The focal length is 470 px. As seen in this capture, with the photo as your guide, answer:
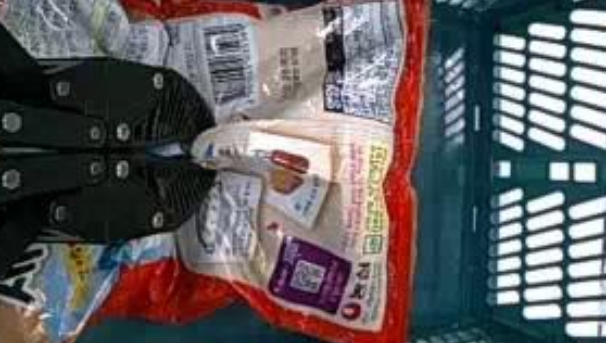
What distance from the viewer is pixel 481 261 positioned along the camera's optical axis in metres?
0.265

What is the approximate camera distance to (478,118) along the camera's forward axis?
264 millimetres

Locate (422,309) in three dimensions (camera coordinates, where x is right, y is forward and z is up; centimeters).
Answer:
(6.8, 26.3, -7.8)

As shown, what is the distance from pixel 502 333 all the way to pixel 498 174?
0.283 feet

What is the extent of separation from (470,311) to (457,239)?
4.2 cm

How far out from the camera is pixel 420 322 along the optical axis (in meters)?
0.262

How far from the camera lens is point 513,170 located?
0.243 m

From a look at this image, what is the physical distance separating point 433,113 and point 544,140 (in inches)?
2.50

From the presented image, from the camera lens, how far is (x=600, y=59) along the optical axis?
0.193 metres

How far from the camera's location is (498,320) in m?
0.253

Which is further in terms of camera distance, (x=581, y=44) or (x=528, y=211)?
(x=528, y=211)

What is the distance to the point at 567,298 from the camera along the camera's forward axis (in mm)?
212

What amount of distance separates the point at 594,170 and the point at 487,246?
81 millimetres

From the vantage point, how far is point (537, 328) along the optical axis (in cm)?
22.8

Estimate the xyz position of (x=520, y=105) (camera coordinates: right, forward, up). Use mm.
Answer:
(116, 238, 35)

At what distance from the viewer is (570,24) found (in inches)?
8.20

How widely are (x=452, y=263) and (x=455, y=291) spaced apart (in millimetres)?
16

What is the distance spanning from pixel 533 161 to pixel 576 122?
1.25 inches

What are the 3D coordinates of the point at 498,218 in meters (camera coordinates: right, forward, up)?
(0.110, 0.254, -0.026)
